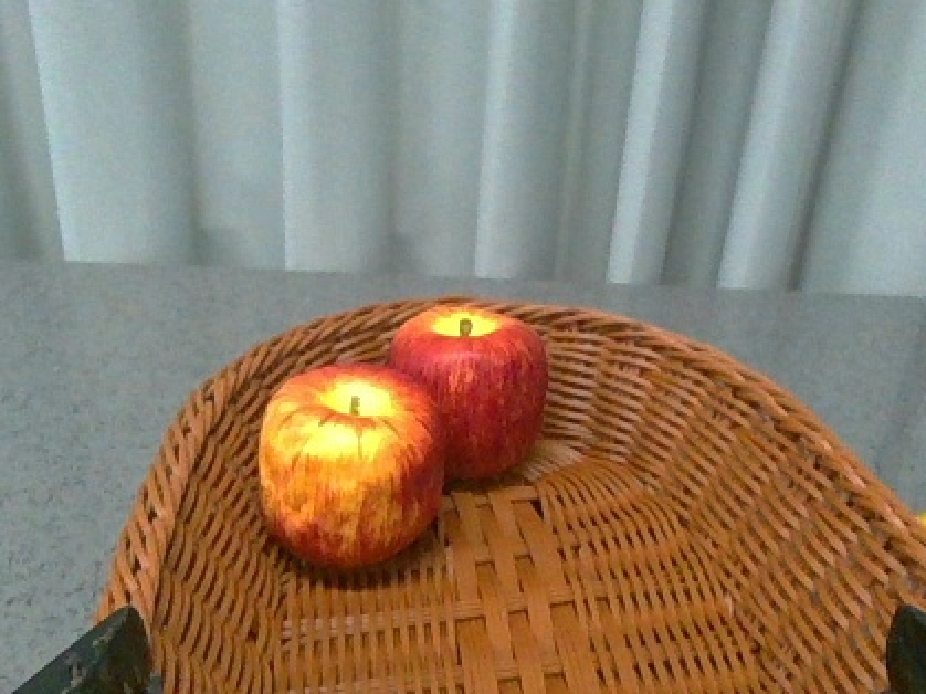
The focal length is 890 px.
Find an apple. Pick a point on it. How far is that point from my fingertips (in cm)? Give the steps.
Where the fingertips would meet: at (501, 621), depth ≈ 10.2 cm
Apple: at (480, 361), depth ≈ 34.1 cm
Ahead = object depth − fingertip depth = 34.1 − 10.2 = 23.9 cm
Right of the fingertips ≈ 1.3 cm
Down from the fingertips ≈ -5.0 cm
Distance = √(ahead² + right² + down²) = √(23.9² + 1.3² + (-5.0)²) = 24.5 cm
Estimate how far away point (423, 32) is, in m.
0.614
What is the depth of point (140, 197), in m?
0.641
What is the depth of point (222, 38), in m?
0.623
